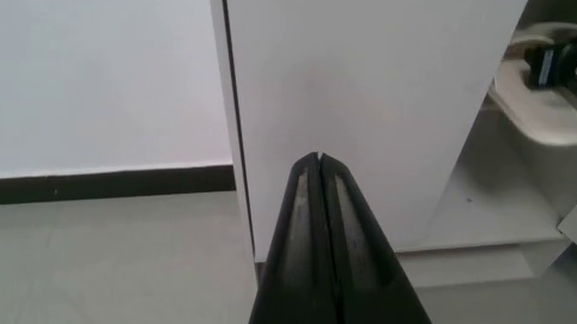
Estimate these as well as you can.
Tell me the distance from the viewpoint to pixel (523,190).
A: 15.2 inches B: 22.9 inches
B: 22.9 inches
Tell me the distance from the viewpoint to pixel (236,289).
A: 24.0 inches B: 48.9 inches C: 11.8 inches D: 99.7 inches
A: 24.0 inches
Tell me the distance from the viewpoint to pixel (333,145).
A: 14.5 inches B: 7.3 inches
A: 14.5 inches
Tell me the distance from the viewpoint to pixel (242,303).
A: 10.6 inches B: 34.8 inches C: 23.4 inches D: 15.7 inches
C: 23.4 inches
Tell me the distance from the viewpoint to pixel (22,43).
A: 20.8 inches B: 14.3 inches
A: 20.8 inches
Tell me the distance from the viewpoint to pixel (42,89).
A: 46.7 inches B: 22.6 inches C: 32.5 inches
B: 22.6 inches
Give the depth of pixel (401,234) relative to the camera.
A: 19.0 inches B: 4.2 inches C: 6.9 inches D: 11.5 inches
A: 19.0 inches
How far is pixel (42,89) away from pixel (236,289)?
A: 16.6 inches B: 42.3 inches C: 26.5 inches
A: 16.6 inches
